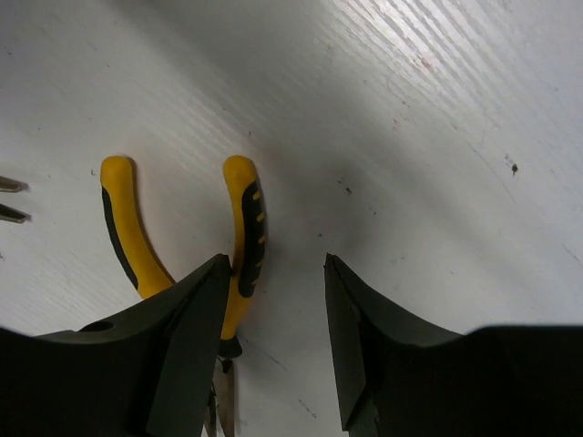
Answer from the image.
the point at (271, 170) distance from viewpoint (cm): 14
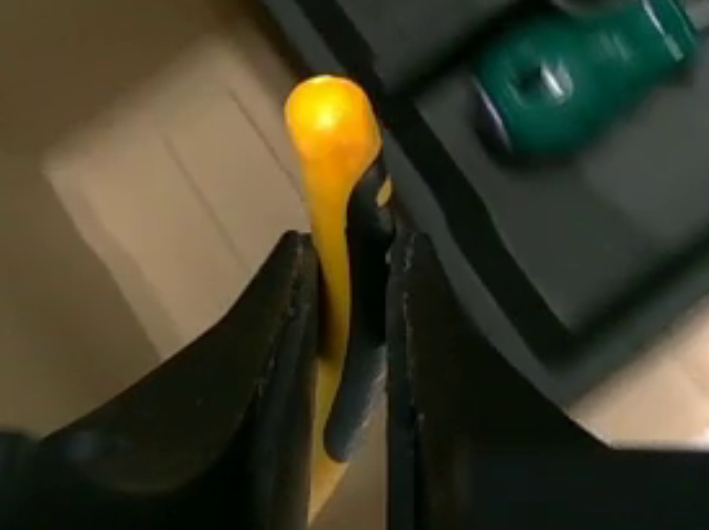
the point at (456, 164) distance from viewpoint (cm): 29
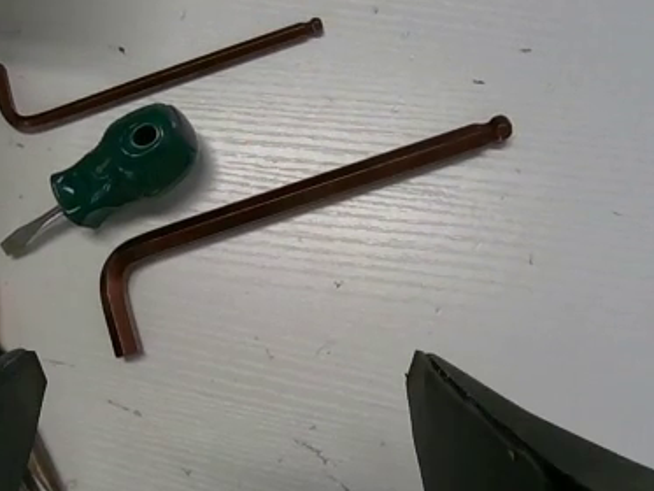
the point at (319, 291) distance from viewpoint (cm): 28
